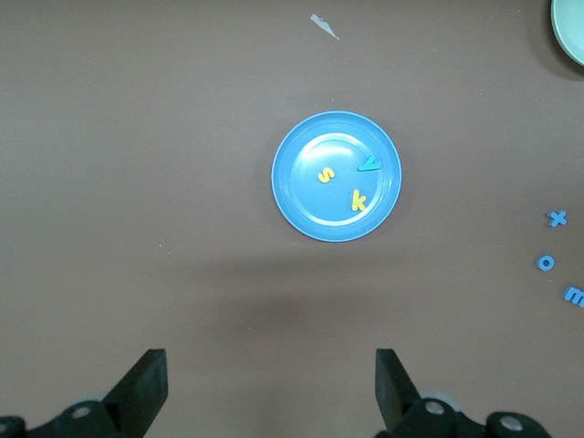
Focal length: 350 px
The blue plate at pixel [301, 196] — depth (cm)? Number only.

55.5

what depth is point [203, 70] at
Measure in cm. Number only.

54.1

From where this photo was taken, how far away is point [213, 181] (cm)? Number only.

56.1

In this picture, how far from the camera is point [194, 86] (cm)? Number only.

54.4

So how far away from us is point [211, 67] in this picture (cm)? Number only.

54.1

distance camera point [560, 405]
Measure in cm. Number only.

60.6

